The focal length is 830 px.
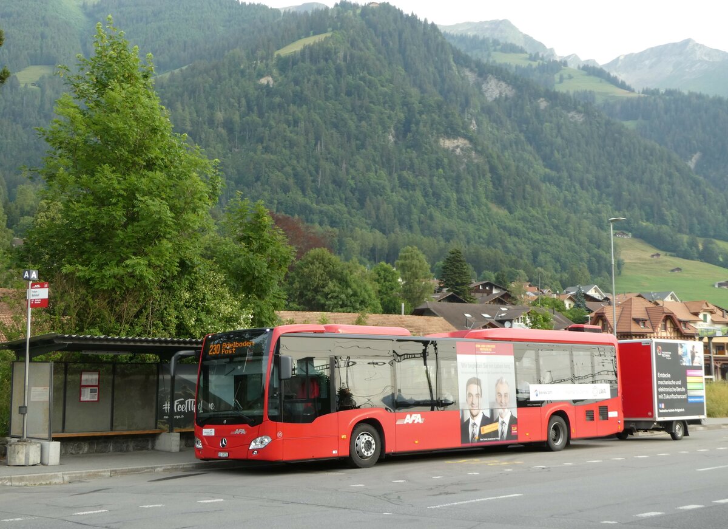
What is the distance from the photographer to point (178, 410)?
22.8 metres

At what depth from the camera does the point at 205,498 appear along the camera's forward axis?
1352 cm

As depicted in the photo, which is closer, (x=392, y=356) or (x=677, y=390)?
(x=392, y=356)

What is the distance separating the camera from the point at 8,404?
2114 centimetres

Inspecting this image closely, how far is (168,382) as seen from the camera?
2255cm

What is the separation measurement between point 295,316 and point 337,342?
170 feet

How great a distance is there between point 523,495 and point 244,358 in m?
6.79

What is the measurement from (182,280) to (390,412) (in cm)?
1016

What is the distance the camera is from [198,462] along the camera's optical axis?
19.3 meters

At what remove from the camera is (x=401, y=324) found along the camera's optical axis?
2798 inches

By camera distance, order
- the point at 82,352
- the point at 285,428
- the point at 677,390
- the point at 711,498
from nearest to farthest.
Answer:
the point at 711,498, the point at 285,428, the point at 82,352, the point at 677,390

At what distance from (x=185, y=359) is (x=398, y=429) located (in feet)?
25.3

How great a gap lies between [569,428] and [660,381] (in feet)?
15.9

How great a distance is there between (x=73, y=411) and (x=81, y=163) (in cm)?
799

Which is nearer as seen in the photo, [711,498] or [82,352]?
[711,498]

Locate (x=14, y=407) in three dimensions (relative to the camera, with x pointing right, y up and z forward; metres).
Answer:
(-8.13, -3.33, 19.38)

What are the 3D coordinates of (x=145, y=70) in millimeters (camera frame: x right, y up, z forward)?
(-7207, 6415, 27547)

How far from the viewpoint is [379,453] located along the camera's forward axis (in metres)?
18.6

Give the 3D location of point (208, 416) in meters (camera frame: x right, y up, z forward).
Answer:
(-3.32, -3.26, 17.84)

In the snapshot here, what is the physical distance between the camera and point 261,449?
16.8 meters

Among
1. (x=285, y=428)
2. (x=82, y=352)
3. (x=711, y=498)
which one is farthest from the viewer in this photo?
(x=82, y=352)

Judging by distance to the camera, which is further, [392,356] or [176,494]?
[392,356]

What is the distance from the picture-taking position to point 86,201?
78.9 ft
